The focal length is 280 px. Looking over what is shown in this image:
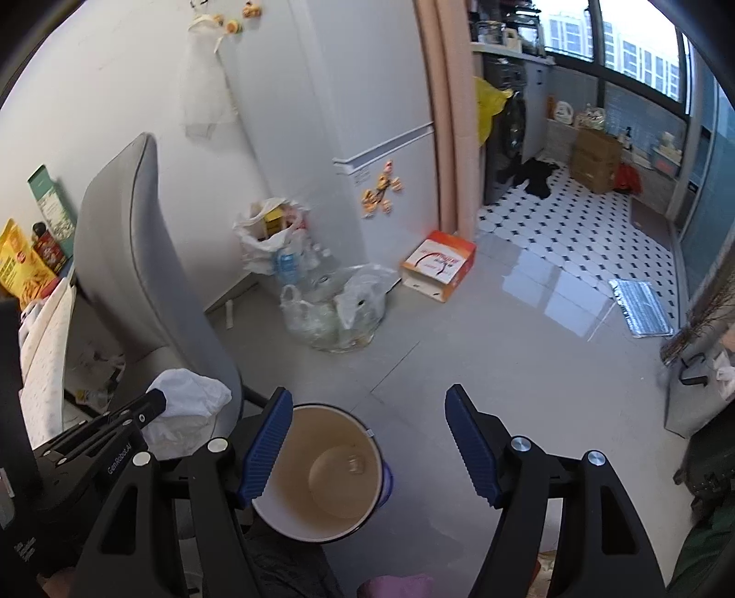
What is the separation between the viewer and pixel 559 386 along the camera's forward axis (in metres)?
0.78

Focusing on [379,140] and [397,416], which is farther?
[397,416]

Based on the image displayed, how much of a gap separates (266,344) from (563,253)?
4.768ft

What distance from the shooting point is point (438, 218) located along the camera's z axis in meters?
1.16

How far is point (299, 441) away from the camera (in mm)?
534

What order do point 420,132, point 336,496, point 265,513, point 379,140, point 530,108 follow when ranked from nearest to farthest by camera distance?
point 265,513 → point 336,496 → point 379,140 → point 420,132 → point 530,108

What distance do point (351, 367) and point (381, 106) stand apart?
2.777 feet

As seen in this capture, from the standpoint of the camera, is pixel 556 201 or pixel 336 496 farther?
pixel 556 201

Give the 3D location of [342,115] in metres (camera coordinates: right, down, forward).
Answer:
(-0.062, -0.507, 0.583)

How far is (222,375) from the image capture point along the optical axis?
18.10 inches

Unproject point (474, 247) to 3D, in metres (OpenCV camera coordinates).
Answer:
(0.441, -0.282, 1.083)

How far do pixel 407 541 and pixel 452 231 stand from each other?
118.5cm

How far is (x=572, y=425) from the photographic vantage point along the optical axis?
2.251ft

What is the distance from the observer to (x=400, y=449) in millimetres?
767

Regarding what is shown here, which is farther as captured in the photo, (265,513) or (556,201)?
(556,201)

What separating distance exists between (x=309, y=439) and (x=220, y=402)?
395 mm

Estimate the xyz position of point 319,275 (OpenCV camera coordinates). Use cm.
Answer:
(-17.6, -14.9, 102.5)

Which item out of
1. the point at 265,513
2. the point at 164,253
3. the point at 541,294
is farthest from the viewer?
the point at 541,294

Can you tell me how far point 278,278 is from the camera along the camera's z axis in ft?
3.15

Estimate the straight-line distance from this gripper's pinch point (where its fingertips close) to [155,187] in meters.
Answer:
0.40

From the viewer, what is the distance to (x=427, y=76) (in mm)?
688

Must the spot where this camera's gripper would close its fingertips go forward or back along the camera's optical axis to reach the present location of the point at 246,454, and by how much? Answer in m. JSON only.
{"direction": "back", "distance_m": 0.057}

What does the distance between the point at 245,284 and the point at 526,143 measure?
2029mm

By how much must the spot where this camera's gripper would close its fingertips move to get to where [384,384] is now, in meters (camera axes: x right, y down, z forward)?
(0.056, 0.190, 0.781)

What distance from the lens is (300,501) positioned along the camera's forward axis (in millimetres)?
513

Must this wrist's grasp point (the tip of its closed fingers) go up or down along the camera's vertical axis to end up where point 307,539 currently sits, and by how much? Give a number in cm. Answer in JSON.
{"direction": "down", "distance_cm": 31.1}

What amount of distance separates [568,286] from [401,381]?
0.85 metres
